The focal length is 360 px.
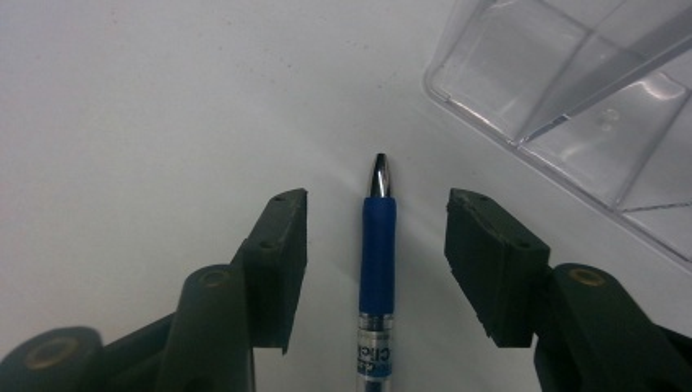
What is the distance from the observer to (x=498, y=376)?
12.2cm

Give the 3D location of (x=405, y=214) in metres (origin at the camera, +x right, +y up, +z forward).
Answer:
(0.022, -0.007, 0.130)

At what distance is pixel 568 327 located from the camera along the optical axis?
0.057m

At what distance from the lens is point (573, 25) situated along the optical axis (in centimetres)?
13.2

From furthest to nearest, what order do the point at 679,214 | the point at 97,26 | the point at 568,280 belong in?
the point at 97,26 → the point at 679,214 → the point at 568,280

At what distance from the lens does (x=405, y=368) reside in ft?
0.405

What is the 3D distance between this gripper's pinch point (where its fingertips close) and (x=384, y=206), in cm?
0.9

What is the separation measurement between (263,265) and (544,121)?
0.381ft

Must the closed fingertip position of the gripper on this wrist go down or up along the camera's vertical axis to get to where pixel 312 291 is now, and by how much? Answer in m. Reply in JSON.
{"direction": "down", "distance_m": 0.028}

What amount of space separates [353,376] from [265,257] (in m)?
0.079

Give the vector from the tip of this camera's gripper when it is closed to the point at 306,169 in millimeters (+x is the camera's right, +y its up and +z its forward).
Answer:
(-24, 16, 21)

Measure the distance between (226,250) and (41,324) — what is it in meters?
0.073

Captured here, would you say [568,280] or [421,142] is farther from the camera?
[421,142]

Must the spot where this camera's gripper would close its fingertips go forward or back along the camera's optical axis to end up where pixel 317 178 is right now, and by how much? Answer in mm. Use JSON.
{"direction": "forward", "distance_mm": 21}

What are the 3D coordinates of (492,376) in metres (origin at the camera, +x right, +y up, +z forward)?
(0.051, -0.063, 0.122)

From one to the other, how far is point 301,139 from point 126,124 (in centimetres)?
7.0

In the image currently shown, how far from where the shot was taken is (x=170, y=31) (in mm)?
144

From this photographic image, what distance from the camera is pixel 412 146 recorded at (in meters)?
0.133

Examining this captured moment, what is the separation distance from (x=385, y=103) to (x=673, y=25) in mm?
108

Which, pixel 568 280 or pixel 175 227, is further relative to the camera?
pixel 175 227

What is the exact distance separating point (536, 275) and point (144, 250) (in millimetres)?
129

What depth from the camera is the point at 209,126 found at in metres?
0.138

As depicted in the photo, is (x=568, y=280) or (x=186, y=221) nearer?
(x=568, y=280)

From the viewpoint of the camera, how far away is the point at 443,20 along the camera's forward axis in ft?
0.459

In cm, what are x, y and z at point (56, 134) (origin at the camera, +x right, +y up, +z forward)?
(-11.4, 2.4, 13.9)

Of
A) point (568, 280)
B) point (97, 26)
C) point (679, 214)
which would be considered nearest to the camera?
point (568, 280)

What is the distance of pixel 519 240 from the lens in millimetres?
71
